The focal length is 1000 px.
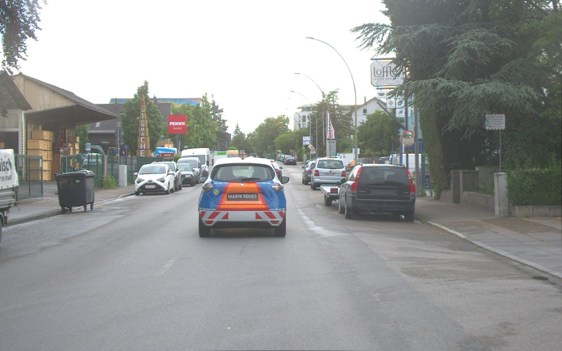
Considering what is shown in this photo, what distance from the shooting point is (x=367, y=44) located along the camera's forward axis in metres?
28.9

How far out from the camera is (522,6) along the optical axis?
29599mm

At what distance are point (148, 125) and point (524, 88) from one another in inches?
2159

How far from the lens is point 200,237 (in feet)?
65.0

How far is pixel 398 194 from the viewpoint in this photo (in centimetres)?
2525

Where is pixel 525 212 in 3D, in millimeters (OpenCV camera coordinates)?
(5944, 967, 24217)

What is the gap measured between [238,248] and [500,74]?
14.6 m

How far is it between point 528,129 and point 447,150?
6.49 meters

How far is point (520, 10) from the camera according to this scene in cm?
2957

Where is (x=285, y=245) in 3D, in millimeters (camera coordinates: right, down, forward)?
(116, 1335, 18336)

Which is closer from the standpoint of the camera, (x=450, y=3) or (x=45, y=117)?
(x=450, y=3)

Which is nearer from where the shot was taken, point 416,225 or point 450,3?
point 416,225

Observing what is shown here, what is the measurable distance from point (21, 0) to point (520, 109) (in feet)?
43.7

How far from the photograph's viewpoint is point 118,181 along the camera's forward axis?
2060 inches

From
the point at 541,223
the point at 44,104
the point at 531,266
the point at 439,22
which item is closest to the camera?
the point at 531,266

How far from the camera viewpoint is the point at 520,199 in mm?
24246

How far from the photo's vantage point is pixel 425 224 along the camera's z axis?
25.2m

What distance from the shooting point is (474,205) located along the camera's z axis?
30.6 metres

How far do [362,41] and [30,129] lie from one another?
134ft

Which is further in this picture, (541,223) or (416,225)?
(416,225)

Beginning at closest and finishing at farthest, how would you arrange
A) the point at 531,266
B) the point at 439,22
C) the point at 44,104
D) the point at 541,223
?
the point at 531,266
the point at 541,223
the point at 439,22
the point at 44,104

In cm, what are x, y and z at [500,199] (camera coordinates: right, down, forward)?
(594, 73, 2686)

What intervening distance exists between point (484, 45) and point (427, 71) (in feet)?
15.3
